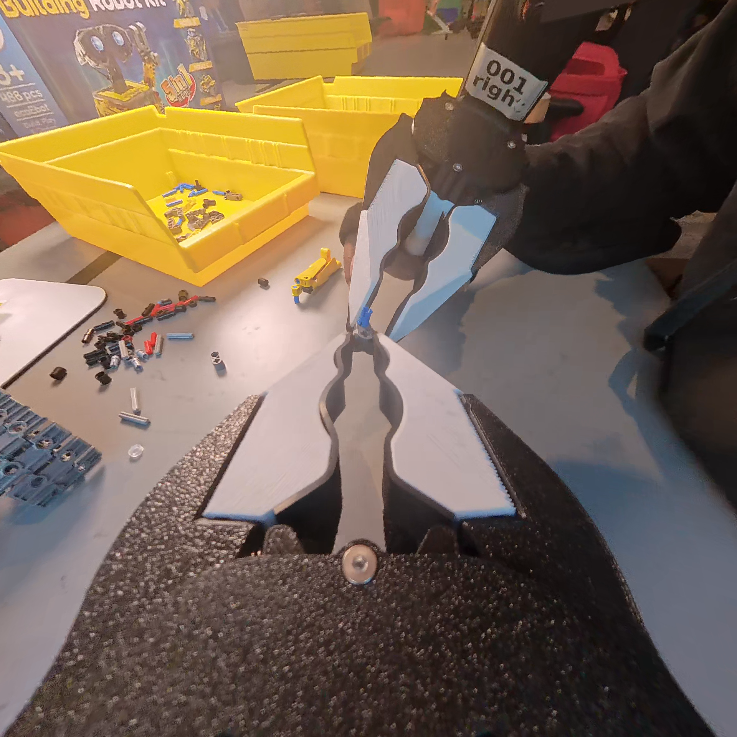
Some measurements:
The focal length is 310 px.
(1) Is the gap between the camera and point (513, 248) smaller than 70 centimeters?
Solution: Yes
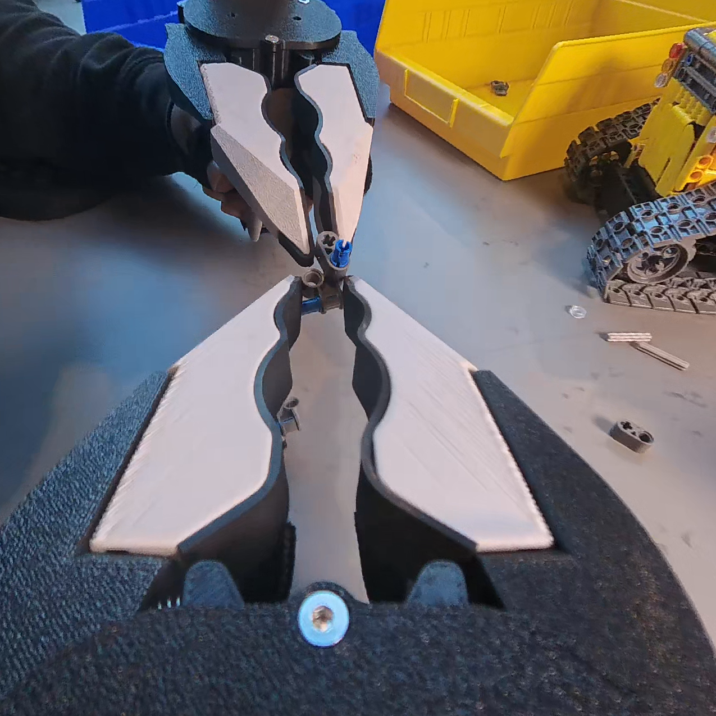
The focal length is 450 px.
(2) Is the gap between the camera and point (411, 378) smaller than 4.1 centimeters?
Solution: No
